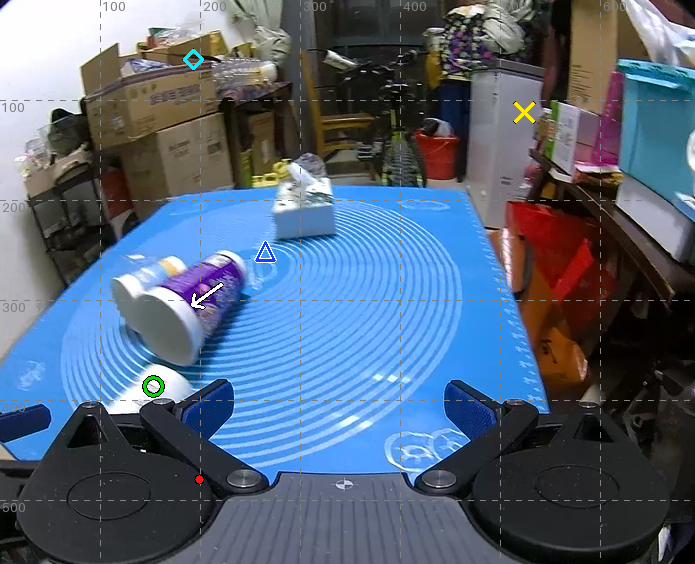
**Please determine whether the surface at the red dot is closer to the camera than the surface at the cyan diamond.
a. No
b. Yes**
b.

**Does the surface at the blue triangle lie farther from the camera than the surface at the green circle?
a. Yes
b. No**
a.

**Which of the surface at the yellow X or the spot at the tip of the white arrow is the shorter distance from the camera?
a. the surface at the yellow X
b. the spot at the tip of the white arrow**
b.

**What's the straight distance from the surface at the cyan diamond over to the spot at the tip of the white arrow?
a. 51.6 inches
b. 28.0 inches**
a.

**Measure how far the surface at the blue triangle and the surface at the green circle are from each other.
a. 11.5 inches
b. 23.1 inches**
a.

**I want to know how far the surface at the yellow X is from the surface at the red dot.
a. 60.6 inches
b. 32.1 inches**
a.

